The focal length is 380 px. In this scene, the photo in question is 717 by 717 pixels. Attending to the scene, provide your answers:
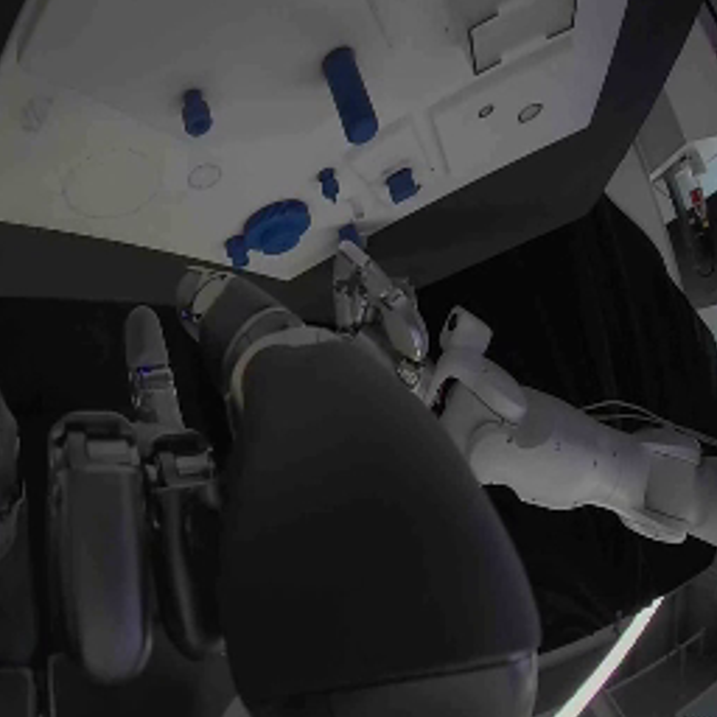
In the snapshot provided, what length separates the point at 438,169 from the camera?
34.1 cm

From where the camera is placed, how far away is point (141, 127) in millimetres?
163

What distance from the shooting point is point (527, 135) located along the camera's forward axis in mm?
330

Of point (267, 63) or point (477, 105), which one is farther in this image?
point (477, 105)

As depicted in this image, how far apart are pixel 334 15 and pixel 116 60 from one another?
0.094 m

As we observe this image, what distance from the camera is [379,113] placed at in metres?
0.242

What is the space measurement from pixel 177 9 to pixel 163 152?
0.311ft

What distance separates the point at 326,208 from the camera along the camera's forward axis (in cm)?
34.6

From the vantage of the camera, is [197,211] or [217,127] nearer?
[217,127]

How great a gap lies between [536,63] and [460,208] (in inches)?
9.69

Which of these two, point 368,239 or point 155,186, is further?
point 368,239

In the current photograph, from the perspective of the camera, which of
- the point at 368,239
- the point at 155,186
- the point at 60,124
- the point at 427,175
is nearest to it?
the point at 60,124

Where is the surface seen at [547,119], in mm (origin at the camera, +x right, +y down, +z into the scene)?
(178, -167, 305)

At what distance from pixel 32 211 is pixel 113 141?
0.236ft

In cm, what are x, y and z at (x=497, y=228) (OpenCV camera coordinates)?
(23.3, -16.7, 60.5)

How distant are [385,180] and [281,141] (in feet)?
0.383

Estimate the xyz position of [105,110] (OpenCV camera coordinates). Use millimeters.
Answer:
(-116, -102, 141)

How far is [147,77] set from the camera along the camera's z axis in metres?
0.125

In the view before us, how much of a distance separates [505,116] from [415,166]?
8.3 cm

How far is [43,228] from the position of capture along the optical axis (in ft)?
0.618

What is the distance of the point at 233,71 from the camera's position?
0.482 feet

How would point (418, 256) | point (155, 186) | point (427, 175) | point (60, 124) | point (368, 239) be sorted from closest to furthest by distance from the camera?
point (60, 124) → point (155, 186) → point (427, 175) → point (368, 239) → point (418, 256)

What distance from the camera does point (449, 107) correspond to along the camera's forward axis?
10.04 inches
